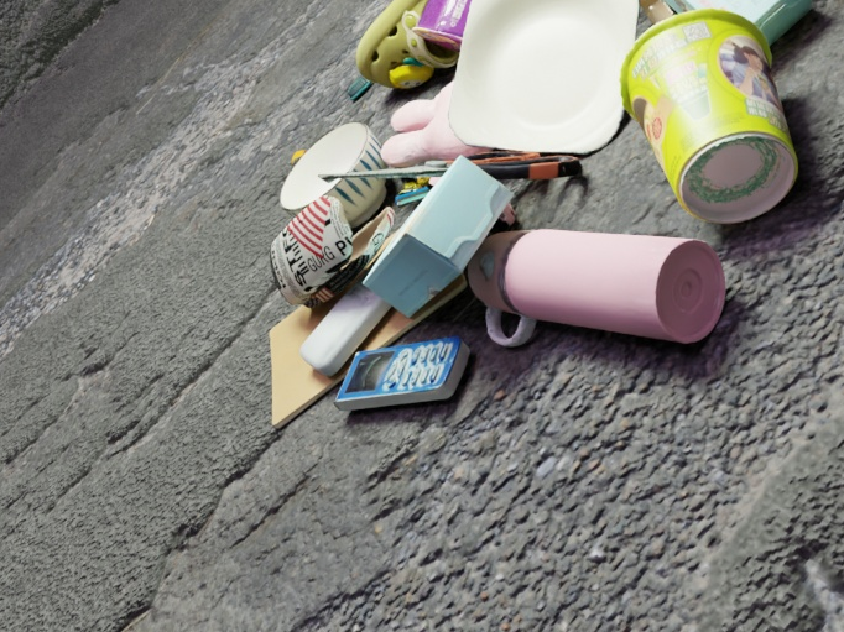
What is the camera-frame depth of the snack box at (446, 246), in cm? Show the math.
Edge pixels: (489, 174), (389, 305)
Real size across the view: about 12.6 cm
Size in the image = sqrt((489 - 389)^2 + (305 - 174)^2) = 165 px
Focal length: about 1140 px
Distance = focal length * real size / size in the image = 1140 * 12.6 / 165 = 87.1 cm
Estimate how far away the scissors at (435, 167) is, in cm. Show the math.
Edge pixels: (319, 174), (581, 172)
Real size across the view: about 20.9 cm
Size in the image = sqrt((581 - 319)^2 + (174 - 172)^2) = 262 px
Distance = focal length * real size / size in the image = 1140 * 20.9 / 262 = 90.9 cm
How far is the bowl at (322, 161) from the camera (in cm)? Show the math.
Edge pixels: (280, 191), (387, 191)
Real size across the view: about 10.7 cm
Size in the image = 387 - 280 = 107 px
Distance = focal length * real size / size in the image = 1140 * 10.7 / 107 = 114.0 cm
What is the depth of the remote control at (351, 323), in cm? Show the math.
Edge pixels: (374, 292), (313, 368)
Real size across the view: about 8.4 cm
Size in the image = sqrt((374 - 313)^2 + (368 - 292)^2) = 97 px
Distance = focal length * real size / size in the image = 1140 * 8.4 / 97 = 98.7 cm
